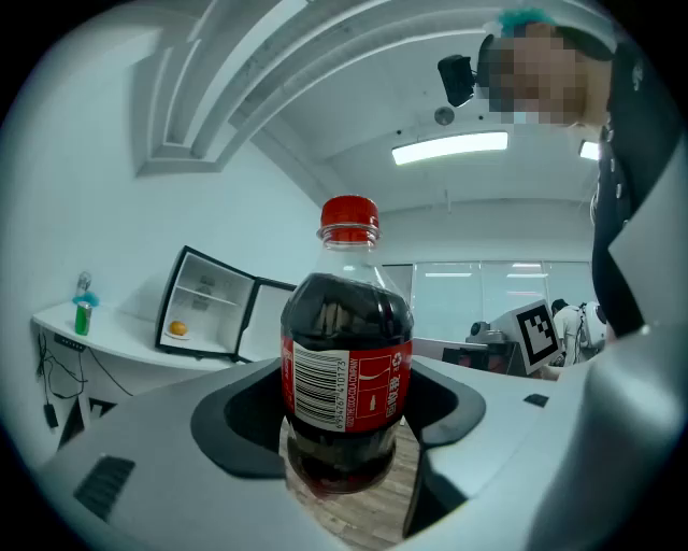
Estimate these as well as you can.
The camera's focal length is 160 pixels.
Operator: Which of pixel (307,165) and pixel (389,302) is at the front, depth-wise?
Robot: Pixel (389,302).
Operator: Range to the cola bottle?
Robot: 0.06 metres.
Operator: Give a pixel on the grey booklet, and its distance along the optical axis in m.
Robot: No grey booklet in this image.
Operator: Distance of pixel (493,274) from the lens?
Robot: 1.95 metres.
